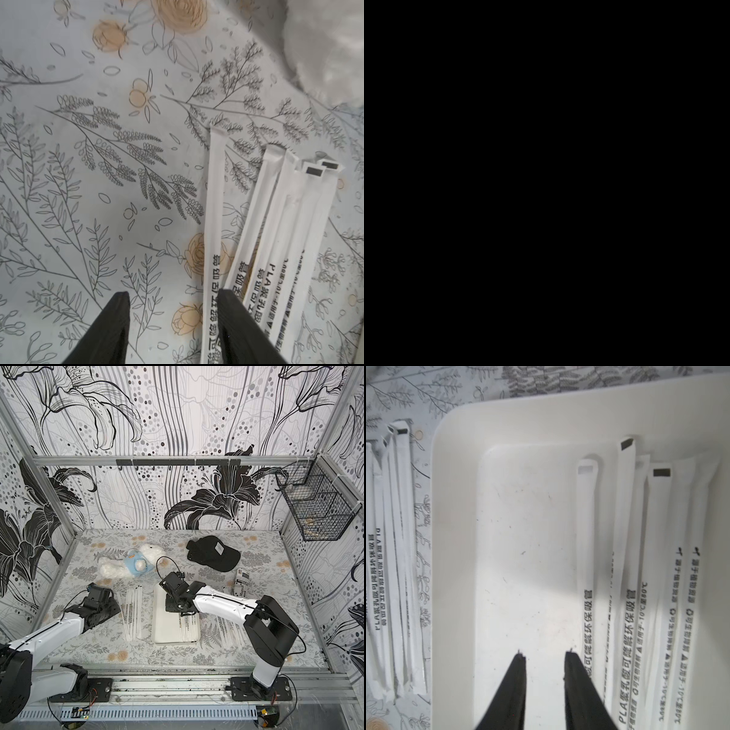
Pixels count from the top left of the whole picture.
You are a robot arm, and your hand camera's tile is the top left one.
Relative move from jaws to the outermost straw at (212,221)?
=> The outermost straw at (212,221) is 28 mm to the right, 4 mm up and 50 mm forward.
